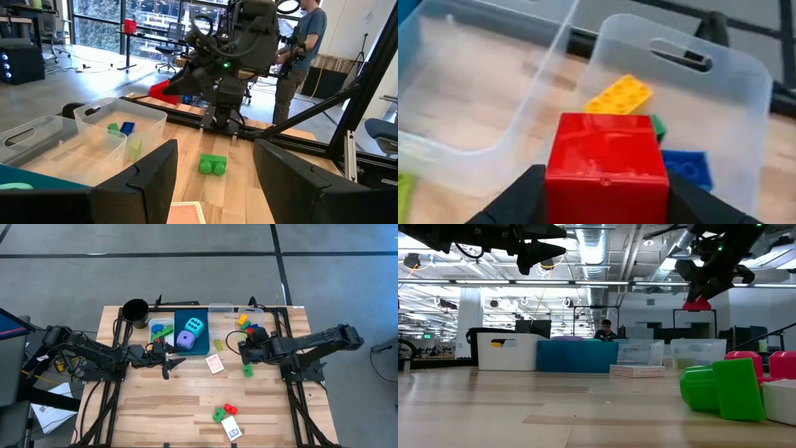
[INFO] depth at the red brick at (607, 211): 9.1 cm
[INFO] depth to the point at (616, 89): 34.2 cm
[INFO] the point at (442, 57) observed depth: 35.9 cm
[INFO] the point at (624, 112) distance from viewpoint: 33.0 cm
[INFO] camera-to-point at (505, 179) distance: 29.1 cm
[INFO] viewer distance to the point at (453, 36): 37.7 cm
